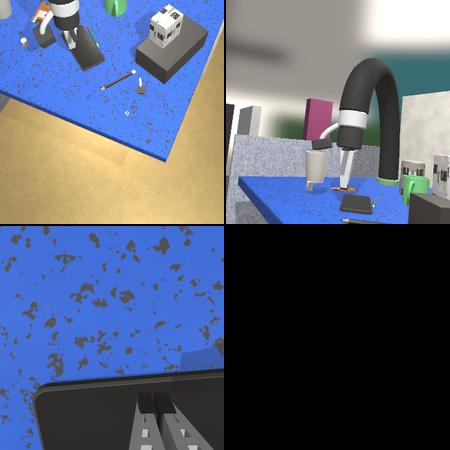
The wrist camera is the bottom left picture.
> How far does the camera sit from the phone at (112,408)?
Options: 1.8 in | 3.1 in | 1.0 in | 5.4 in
5.4 in
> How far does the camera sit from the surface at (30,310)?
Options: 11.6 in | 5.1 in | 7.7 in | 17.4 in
5.1 in
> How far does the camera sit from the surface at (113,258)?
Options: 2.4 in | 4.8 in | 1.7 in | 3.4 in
4.8 in
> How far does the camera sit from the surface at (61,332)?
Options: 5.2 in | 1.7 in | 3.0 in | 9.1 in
5.2 in
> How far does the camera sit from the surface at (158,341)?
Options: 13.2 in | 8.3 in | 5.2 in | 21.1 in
5.2 in
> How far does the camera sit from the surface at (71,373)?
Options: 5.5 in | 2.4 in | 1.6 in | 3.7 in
5.5 in
